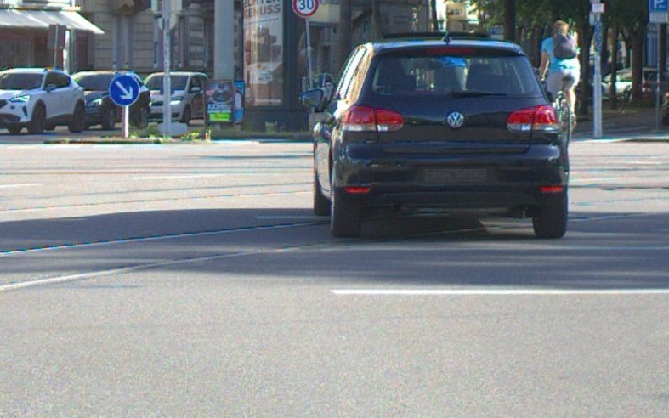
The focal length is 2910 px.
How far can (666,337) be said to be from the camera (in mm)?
14807

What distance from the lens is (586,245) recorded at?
2083 centimetres

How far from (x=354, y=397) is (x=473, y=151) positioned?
8260mm

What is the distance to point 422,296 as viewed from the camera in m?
16.8

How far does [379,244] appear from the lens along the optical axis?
2071 cm

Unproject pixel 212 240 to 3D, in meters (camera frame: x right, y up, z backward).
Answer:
(-0.89, -0.23, -21.28)

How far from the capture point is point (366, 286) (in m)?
17.4

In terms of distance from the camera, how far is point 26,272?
1817 cm

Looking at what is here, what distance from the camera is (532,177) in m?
20.6

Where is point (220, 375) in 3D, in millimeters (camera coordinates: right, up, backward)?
(-503, -732, -12892)

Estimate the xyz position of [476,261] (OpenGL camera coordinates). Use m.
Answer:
(0.94, -0.34, -19.38)

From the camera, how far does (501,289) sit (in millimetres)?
17512

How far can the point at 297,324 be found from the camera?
15.2 metres

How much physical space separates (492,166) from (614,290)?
10.1 feet
